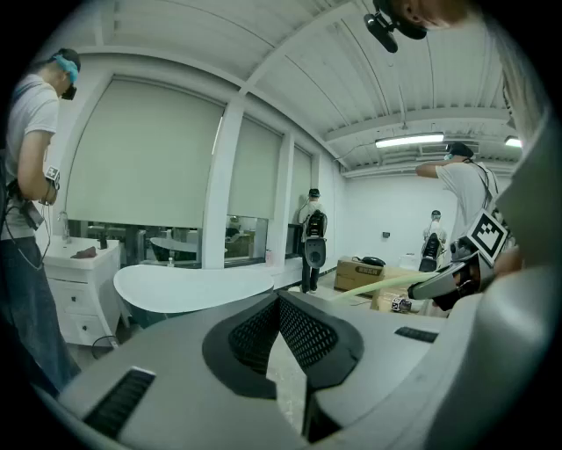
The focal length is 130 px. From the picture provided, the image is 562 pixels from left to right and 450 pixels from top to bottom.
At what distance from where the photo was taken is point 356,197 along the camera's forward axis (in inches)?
128.75

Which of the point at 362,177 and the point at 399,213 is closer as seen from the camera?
the point at 399,213

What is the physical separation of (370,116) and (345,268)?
2.575m

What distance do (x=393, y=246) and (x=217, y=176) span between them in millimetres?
3794

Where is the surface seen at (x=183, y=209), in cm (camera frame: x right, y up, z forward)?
(-98.8, 16.3, 117.5)

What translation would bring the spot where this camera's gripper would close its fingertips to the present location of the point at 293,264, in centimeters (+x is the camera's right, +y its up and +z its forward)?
(21.1, -61.2, 206.4)

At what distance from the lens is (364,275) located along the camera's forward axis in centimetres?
184.7

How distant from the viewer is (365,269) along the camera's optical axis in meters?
1.847

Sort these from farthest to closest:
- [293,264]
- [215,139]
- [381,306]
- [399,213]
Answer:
[399,213] > [293,264] > [215,139] > [381,306]

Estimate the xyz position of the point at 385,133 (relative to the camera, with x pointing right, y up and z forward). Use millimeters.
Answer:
(1960, 1726, 1780)

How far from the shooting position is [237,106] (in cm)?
128.7

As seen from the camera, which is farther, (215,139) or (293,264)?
(293,264)

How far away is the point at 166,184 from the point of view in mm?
1032

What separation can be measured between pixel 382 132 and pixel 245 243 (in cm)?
313.5

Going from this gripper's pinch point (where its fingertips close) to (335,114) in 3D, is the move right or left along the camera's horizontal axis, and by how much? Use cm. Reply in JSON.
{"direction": "right", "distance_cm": 89.1}

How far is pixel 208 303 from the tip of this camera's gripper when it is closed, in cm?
142.7

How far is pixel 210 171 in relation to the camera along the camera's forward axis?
1.290 metres

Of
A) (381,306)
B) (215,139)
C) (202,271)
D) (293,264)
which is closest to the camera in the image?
(381,306)

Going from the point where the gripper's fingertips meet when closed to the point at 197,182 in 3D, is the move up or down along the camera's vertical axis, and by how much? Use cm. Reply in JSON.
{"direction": "up", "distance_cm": 51.5}

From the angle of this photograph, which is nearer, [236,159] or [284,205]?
[236,159]

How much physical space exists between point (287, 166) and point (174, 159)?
4.826 ft

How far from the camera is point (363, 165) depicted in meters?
3.218

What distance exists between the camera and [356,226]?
3.257m

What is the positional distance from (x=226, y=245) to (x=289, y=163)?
1501mm

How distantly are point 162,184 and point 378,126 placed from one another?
2966 millimetres

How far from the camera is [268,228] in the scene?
2120 millimetres

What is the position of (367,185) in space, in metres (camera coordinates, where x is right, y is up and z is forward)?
(2.314, 1.061, 3.095)
